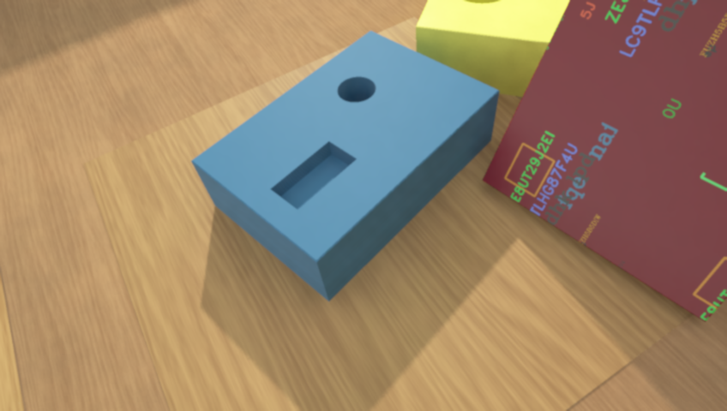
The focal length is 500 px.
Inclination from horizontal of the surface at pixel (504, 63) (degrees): 90 degrees
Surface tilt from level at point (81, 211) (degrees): 0 degrees
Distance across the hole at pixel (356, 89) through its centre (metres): 0.021 meters
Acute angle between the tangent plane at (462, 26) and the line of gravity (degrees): 90 degrees
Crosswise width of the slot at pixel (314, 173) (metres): 0.019 meters
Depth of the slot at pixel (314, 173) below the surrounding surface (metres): 0.009 meters
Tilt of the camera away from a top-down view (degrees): 37 degrees
